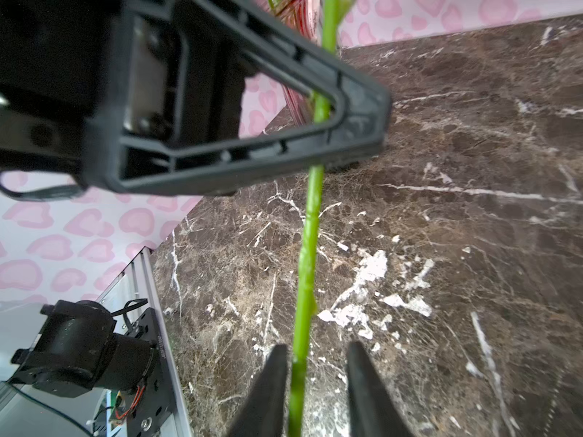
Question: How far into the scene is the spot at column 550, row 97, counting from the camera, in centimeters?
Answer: 26.5 centimeters

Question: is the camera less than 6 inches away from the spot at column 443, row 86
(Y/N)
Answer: N

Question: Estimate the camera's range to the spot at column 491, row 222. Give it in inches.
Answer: 9.1 inches

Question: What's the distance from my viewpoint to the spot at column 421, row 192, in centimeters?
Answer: 29.5 centimeters

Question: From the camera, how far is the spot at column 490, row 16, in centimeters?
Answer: 40.0 centimeters

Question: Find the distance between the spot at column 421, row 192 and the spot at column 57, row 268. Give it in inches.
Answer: 29.0 inches

